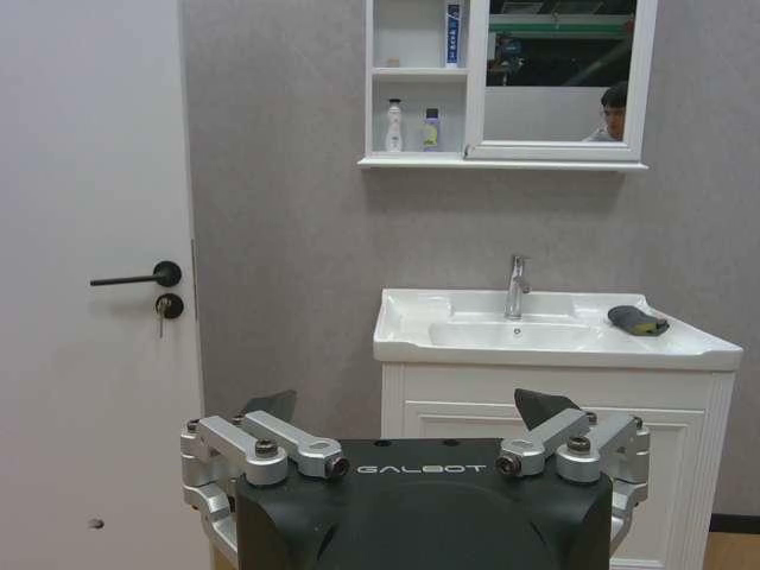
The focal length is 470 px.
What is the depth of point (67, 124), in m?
0.863
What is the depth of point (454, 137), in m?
1.395
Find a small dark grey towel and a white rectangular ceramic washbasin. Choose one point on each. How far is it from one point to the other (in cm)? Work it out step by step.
Small dark grey towel: at (638, 318), depth ≈ 126.8 cm
White rectangular ceramic washbasin: at (546, 339), depth ≈ 135.9 cm
Gap across the image ≈ 22.8 cm
Depth gap = 135.9 − 126.8 = 9.1 cm
Straight-line distance = √(gap across the image² + depth gap²) = √(22.8² + 9.1²) = 24.5 cm
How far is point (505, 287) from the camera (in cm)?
147.6
